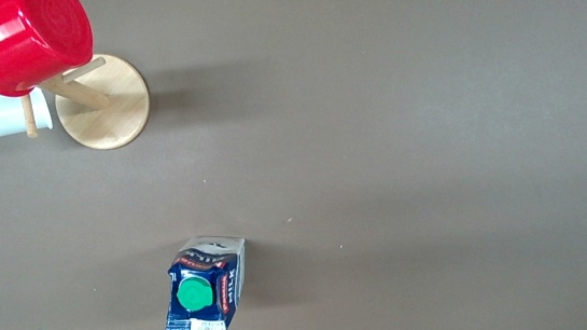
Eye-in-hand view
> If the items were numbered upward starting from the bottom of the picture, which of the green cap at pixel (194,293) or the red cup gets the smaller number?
the green cap
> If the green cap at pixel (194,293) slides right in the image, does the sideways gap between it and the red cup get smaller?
no
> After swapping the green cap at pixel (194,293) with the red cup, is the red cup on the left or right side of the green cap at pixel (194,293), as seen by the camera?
right
